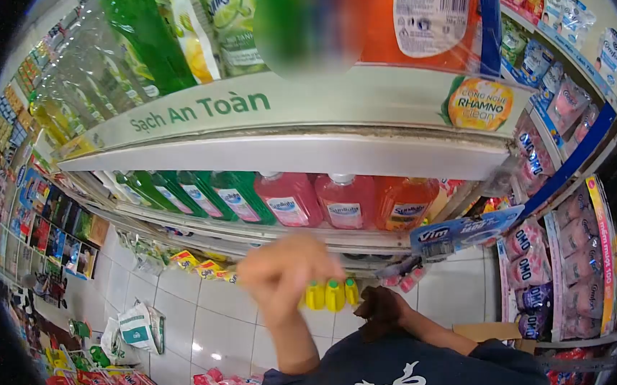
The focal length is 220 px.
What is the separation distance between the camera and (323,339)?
114.5 cm

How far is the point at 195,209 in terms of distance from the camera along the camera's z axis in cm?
55.7

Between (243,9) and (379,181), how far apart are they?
310 millimetres

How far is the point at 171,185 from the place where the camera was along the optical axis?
0.457 meters

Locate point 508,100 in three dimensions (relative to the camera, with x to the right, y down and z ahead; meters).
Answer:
(0.152, -0.071, 0.107)

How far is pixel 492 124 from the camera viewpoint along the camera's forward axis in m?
0.131

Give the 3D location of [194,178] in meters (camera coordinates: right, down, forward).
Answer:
(-0.239, -0.028, 0.421)

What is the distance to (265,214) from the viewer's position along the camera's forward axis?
1.686ft

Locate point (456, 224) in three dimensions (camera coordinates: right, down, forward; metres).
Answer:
(0.187, 0.043, 0.237)

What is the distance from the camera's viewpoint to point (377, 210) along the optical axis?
404 millimetres

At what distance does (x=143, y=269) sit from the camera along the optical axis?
132.4 centimetres

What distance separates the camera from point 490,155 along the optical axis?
0.467 ft

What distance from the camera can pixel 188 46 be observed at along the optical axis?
0.458ft

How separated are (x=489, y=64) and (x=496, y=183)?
0.372 ft

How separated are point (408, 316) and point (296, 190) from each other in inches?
14.32

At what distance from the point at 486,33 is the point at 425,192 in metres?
0.253
